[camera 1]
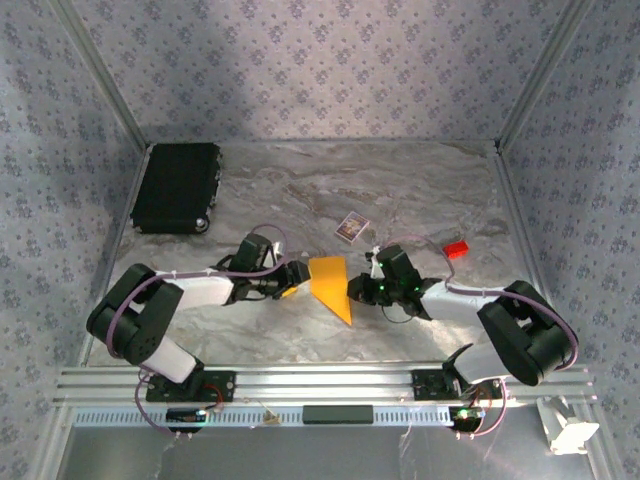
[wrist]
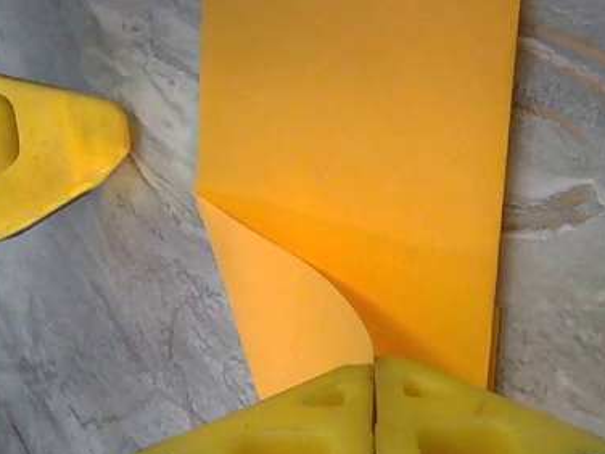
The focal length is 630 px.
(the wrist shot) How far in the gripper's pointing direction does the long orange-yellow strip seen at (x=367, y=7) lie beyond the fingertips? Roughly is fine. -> Around 56 mm.
